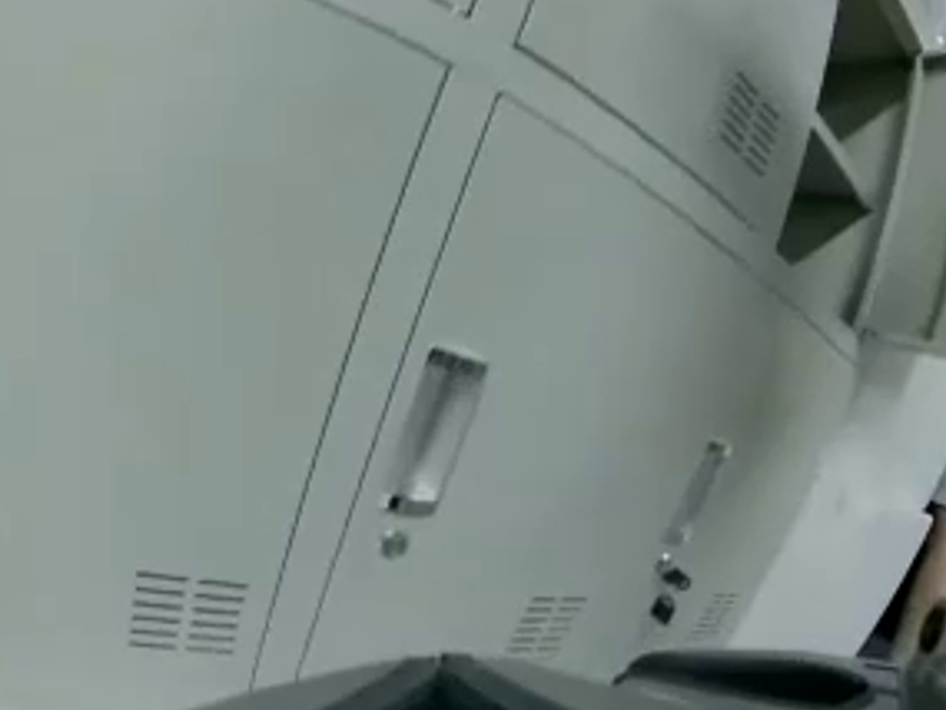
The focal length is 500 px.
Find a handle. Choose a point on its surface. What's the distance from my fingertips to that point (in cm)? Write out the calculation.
Where the fingertips would meet: at (466, 650), depth: about 11.0 cm
Handle: at (453, 376), depth: about 29.1 cm
Forward = object depth - fingertip depth = 29.1 - 11.0 = 18.1 cm
Right of the fingertips: about 0.4 cm
Down from the fingertips: about -7.9 cm
Straight-line distance = sqrt(forward^2 + right^2 + down^2) = sqrt(18.1^2 + 0.4^2 + (-7.9)^2) = 19.8 cm
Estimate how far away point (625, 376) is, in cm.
34.7
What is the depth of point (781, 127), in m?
0.333
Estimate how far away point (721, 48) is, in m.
0.287
